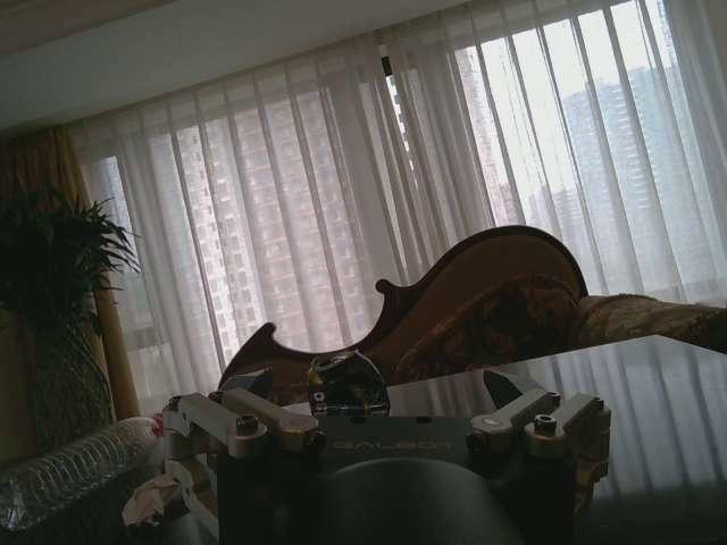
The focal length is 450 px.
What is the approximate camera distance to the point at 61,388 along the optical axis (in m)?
1.956

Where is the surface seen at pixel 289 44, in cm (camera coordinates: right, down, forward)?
(-36.0, -119.1, 228.7)

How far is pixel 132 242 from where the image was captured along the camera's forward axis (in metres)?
2.704

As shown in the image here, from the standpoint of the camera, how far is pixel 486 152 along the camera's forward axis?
2.467 m

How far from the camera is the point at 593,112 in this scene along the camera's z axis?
7.819 feet

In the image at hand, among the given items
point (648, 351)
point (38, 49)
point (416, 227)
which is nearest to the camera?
point (648, 351)

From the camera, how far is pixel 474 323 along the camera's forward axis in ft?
5.270

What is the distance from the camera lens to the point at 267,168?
260.0cm

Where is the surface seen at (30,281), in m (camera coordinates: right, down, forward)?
(-1.436, 0.029, 1.921)

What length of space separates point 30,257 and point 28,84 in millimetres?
844

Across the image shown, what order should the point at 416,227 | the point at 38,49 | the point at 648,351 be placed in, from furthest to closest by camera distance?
the point at 416,227, the point at 38,49, the point at 648,351

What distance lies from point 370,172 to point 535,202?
926 millimetres

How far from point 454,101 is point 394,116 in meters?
0.348

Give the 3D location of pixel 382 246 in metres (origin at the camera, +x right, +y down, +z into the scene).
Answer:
(0.134, -0.156, 2.517)

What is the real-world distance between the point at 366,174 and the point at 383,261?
509mm

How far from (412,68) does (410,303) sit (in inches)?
57.01

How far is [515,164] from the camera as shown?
2444 mm

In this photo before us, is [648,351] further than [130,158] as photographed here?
No

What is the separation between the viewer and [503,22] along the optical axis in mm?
2460

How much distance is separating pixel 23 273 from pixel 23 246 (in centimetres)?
12.0

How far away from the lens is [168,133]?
268.3 centimetres

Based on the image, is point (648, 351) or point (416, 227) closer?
point (648, 351)
